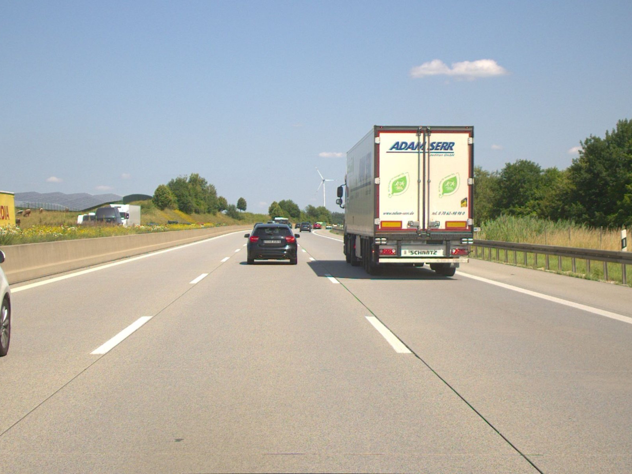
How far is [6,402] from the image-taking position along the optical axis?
10971mm

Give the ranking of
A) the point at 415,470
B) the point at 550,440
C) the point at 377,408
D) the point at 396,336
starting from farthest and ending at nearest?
the point at 396,336 > the point at 377,408 > the point at 550,440 > the point at 415,470

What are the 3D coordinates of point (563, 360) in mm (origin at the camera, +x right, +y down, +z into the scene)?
(2708, 1337, 14840)

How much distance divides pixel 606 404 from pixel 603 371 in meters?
2.57

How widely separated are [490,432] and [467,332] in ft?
27.9

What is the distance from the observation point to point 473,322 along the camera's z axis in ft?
65.5

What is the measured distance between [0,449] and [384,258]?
28081 millimetres

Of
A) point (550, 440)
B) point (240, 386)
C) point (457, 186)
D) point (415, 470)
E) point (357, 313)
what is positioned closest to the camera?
point (415, 470)

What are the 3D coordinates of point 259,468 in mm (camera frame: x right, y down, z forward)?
(-343, 1392, 8205)

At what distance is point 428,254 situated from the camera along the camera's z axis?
122 ft

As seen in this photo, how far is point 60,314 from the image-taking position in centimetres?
2108

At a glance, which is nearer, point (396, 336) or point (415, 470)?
point (415, 470)

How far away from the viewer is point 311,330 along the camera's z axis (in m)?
18.3

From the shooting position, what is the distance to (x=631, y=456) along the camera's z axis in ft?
29.3

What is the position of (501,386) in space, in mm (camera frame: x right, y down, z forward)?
(1704, 1359, 12450)

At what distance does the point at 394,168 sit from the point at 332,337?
1735 cm

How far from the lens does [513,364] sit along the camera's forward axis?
14.3 metres

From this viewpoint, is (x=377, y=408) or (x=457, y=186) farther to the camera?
(x=457, y=186)

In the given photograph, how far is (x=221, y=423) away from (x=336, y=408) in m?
1.15

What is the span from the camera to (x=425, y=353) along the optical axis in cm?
1542

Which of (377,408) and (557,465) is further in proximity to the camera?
(377,408)

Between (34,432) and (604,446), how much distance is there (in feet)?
13.0

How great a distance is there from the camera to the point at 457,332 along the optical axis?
59.7 feet
